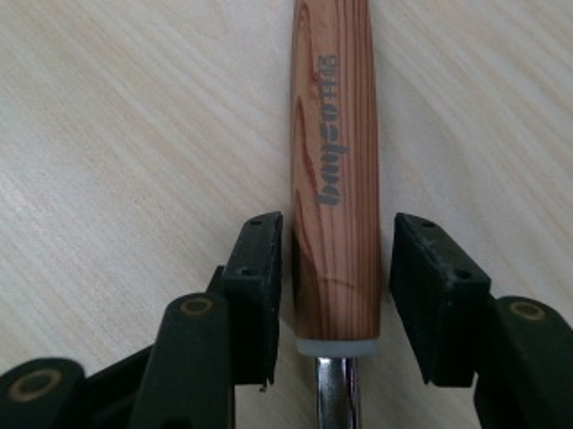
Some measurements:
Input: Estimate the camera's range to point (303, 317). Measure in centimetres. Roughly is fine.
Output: 9 centimetres
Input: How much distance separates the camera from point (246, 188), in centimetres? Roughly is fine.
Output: 11 centimetres
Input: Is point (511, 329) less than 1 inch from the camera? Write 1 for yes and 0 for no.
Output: 0
